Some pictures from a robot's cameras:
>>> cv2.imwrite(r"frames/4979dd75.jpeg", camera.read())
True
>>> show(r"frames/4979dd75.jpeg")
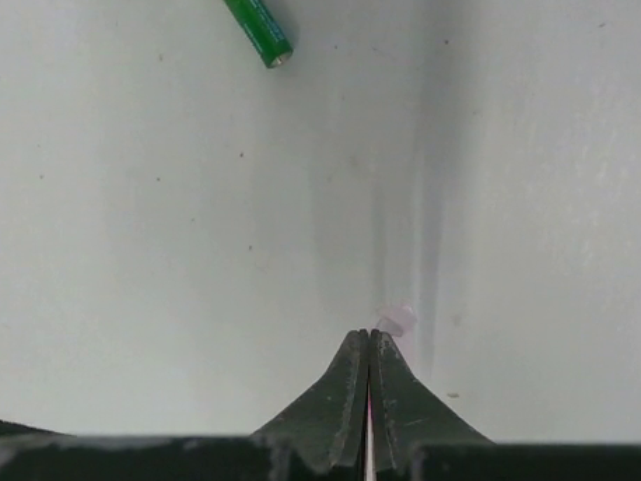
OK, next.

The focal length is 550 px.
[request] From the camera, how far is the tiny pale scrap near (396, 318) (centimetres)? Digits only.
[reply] 19.4
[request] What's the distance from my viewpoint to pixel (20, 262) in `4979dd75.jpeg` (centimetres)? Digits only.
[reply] 23.8
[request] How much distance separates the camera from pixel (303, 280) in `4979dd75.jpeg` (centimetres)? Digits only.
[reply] 20.2
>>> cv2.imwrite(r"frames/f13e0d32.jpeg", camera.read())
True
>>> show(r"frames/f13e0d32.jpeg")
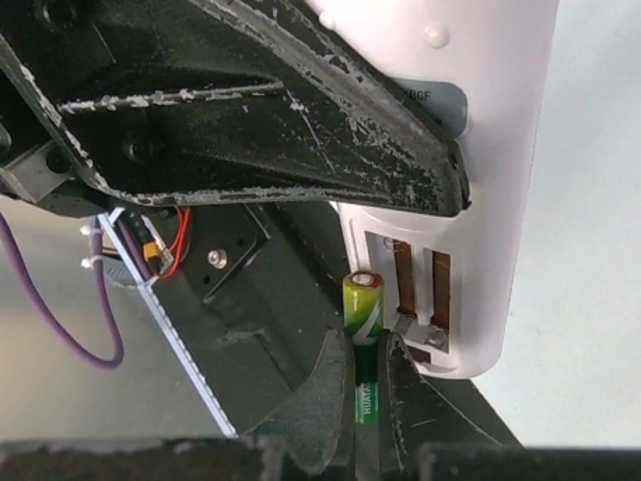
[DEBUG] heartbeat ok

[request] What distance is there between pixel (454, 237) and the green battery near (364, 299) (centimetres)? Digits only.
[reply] 2.8
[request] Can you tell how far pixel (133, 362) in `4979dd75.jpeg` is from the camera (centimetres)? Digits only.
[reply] 23.4
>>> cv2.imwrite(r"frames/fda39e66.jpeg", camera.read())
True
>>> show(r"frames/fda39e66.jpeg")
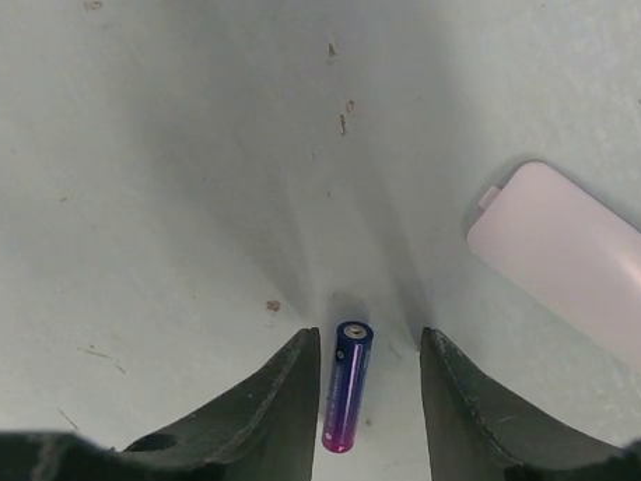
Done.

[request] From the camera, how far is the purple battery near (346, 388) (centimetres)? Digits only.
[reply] 15.4
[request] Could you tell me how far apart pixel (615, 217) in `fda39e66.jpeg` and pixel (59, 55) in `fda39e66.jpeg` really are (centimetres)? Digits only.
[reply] 14.1
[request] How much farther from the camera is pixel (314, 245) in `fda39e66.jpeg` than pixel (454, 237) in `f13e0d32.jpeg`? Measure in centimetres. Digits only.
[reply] 2.9
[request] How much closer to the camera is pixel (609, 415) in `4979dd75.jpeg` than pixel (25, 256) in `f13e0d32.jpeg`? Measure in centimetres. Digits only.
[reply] 36.5
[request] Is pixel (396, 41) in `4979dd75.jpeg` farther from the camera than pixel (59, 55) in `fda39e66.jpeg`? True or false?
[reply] true
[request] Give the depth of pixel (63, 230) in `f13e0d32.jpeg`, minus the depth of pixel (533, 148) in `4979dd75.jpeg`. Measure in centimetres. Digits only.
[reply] 34.7
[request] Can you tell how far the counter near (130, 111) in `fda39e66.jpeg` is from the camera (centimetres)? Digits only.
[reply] 14.8
